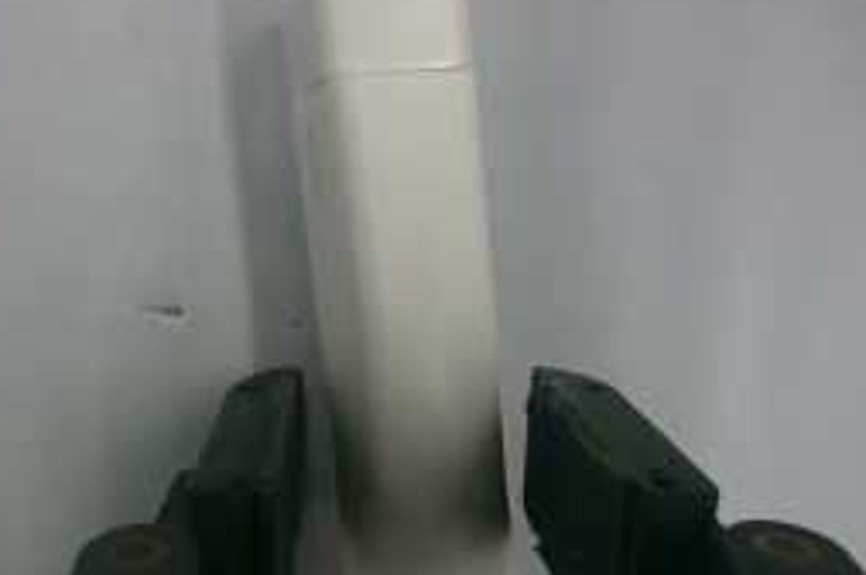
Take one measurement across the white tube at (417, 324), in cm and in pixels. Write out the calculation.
True size ≈ 2.2 cm
Edges: (319, 334), (493, 317)
Apparent size = √((493 - 319)² + (334 - 317)²) = 175 px
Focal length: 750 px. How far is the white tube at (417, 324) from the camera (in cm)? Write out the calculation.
Depth = focal length · true size / apparent size = 750 · 2.2 / 175 = 9.4 cm
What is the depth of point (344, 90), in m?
0.084
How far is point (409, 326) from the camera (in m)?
0.091
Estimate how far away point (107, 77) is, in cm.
9.6
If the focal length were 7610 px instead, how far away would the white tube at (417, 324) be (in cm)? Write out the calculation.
Depth = focal length · true size / apparent size = 7610 · 2.2 / 175 = 95.7 cm
